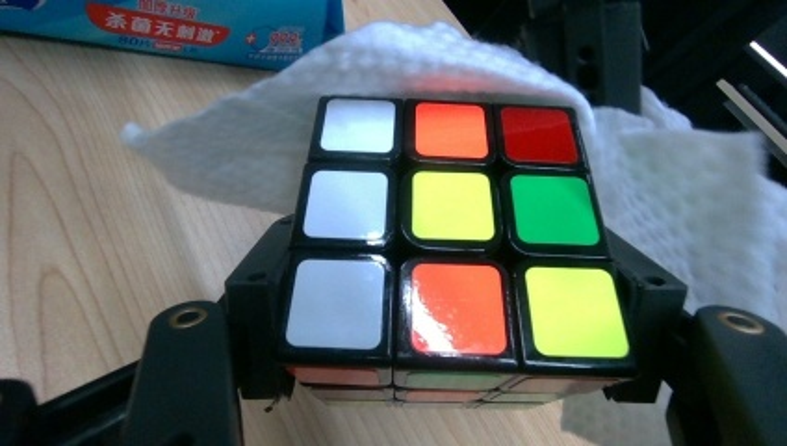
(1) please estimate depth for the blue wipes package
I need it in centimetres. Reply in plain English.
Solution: The blue wipes package is at a depth of 22.5 cm.
